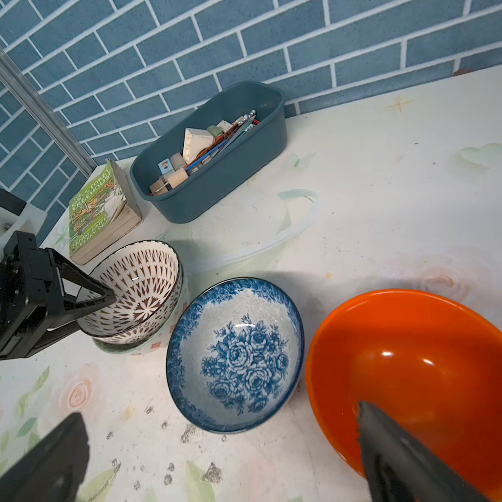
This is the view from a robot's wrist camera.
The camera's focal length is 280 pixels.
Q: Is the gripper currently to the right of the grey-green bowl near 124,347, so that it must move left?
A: yes
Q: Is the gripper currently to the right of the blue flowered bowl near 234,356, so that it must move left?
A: no
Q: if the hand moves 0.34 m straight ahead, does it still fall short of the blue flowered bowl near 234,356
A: no
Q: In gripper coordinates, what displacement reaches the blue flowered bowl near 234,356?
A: right 1.6 cm / down 10.8 cm / forward 14.0 cm
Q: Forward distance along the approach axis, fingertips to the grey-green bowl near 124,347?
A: 14.5 cm
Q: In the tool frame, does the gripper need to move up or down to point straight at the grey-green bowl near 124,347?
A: down
